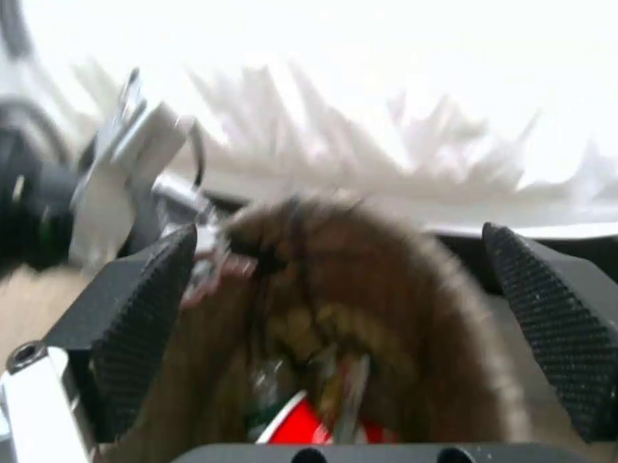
The depth of the spot at 565,217 is 37.5 cm.
The distance between the camera and the spot at 396,22 comes out to 38.4 cm.
From where the picture was taken, the spot at 89,45 is about 54.3 cm away.
The spot at 410,198 appears at a camera distance of 44.2 cm.
The camera sees the spot at 262,90 at a depth of 46.4 cm.
